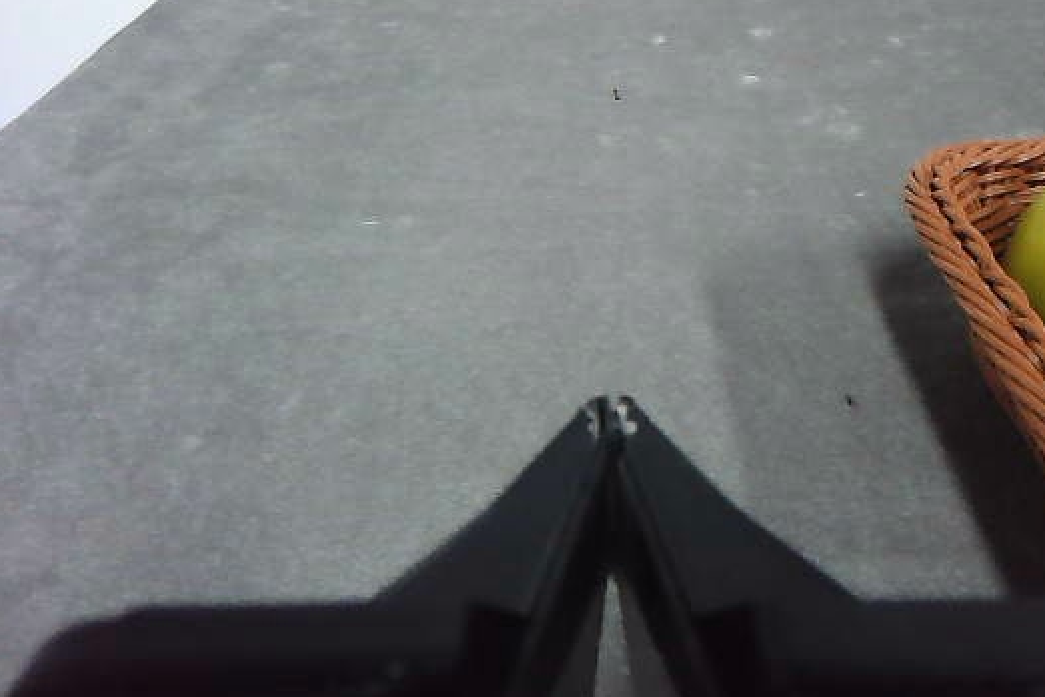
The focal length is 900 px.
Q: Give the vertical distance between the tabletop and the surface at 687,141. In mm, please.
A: 0 mm
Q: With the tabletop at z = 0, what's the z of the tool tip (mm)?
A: 117 mm
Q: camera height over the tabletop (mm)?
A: 213 mm
